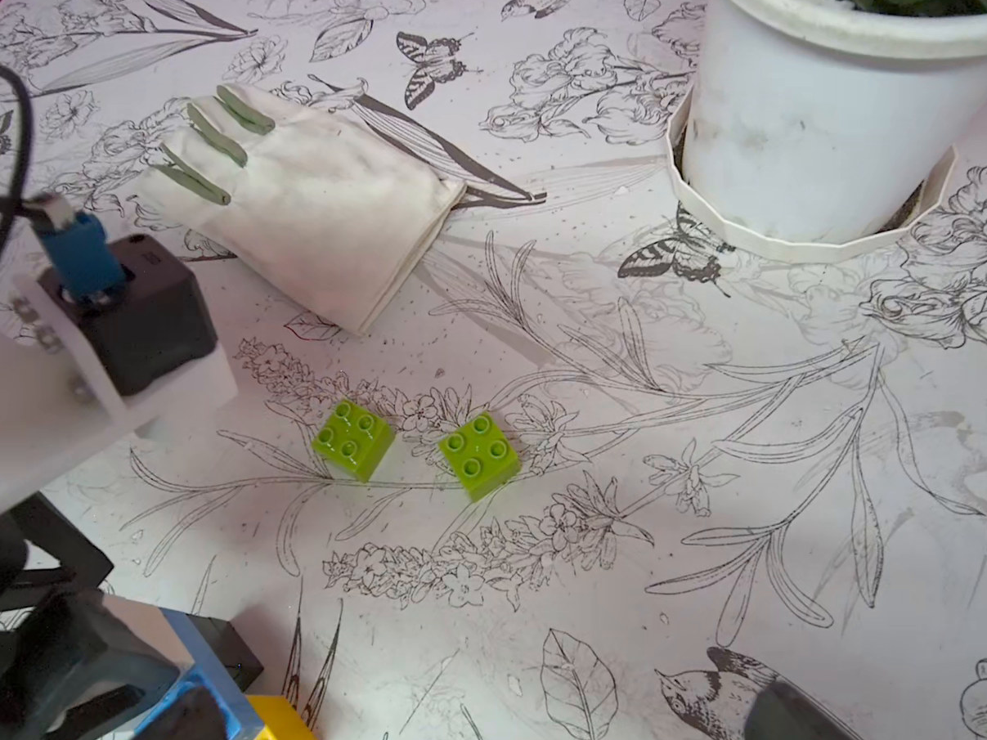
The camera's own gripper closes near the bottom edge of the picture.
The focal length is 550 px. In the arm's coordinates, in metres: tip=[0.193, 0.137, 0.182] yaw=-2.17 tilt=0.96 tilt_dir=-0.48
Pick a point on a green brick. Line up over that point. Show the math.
Green brick: at (483, 460)
Where the gripper would land: (547, 720)
Gap right in the image ≈ -0.027 m
Gap up in the image ≈ 0.110 m
Image right, in the arm's axes = (cos(yaw), sin(yaw)) = (cos(-2.17), sin(-2.17)) = (-0.564, -0.826)
Image up, in the arm's axes = (-sin(yaw), cos(yaw)) = (0.826, -0.564)
Move = gap right * image right + gap up * image up = -0.027 * (-0.564, -0.826) + 0.110 * (0.826, -0.564) = (0.106, -0.040) m
New position = tip + move = (0.193, 0.137) + (0.106, -0.040) = (0.299, 0.097) m
Length of the move = sqrt(0.106^2 + (-0.040)^2) = 0.113 m
Already lined up (within 0.02 m)? 0.113 >= 0.02, so no
